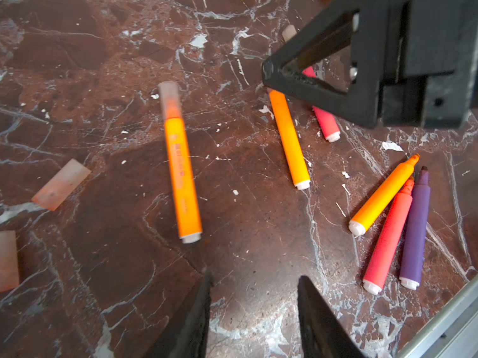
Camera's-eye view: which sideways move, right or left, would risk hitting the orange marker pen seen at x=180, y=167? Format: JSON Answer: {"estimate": "left"}
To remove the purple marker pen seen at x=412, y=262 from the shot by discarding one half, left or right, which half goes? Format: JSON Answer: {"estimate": "right"}
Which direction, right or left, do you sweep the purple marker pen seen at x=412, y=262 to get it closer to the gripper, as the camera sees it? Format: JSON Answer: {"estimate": "left"}
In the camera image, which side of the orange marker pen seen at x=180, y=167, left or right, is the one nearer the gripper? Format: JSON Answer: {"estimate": "right"}
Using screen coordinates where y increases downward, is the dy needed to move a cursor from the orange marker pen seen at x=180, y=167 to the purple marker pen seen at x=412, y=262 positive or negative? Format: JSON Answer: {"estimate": "positive"}
